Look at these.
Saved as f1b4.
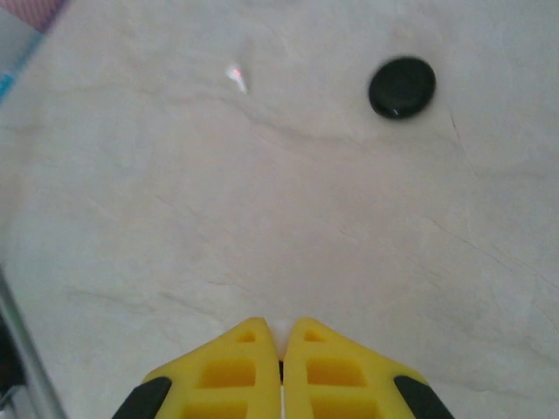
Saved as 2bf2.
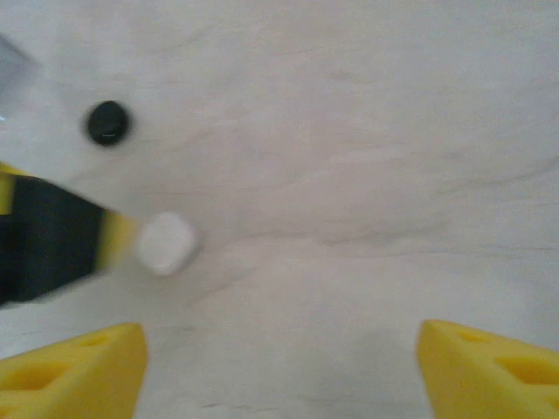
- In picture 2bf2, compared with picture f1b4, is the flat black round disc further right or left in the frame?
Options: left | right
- left
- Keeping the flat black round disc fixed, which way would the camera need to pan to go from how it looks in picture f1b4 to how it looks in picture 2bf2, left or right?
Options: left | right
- right
